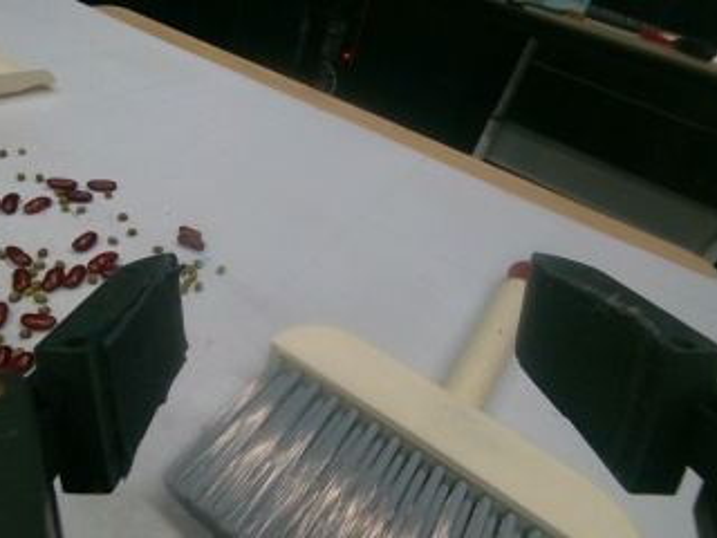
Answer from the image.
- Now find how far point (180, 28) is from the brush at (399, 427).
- 1.511 metres
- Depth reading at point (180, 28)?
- 1.376 metres
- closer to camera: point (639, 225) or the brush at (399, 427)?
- the brush at (399, 427)
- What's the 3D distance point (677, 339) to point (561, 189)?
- 1.755 metres
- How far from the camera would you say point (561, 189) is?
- 1.687 metres
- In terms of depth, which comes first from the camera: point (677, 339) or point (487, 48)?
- point (677, 339)
